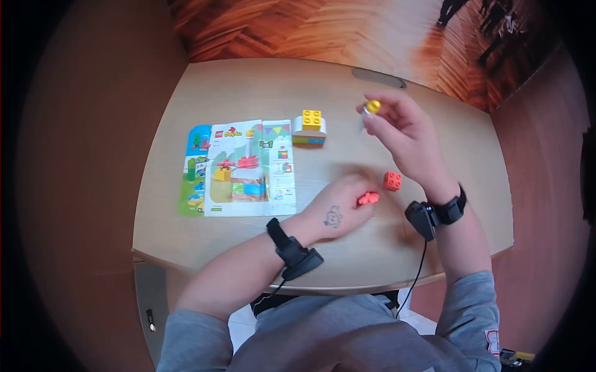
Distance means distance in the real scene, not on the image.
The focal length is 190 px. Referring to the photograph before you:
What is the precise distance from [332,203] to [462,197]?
19.5cm

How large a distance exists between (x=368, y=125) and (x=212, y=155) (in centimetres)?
30.2

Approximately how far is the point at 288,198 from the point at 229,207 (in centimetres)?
11.1

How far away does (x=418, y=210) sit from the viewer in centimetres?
23.1

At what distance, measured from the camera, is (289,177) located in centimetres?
35.9

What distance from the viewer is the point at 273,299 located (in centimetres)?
38.7

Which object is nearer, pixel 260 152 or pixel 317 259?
pixel 317 259

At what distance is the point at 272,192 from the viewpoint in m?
0.346

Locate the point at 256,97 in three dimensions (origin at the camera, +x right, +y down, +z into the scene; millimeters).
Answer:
(-119, -192, 413)

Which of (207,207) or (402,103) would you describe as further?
(207,207)

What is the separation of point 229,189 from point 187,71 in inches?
16.03

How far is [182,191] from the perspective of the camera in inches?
13.00

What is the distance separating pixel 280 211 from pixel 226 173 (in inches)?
5.08

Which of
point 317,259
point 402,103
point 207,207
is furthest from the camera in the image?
point 207,207

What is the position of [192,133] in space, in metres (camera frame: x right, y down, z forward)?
(-0.256, -0.101, 0.368)

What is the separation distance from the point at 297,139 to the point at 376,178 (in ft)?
0.580

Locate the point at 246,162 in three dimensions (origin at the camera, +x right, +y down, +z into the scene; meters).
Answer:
(-0.116, -0.032, 0.361)

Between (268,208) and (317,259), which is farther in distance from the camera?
(268,208)

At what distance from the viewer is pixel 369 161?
387 millimetres

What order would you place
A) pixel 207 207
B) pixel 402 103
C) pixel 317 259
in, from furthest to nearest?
1. pixel 207 207
2. pixel 317 259
3. pixel 402 103

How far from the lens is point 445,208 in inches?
8.06

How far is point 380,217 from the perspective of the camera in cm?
34.4

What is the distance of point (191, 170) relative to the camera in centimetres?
34.8
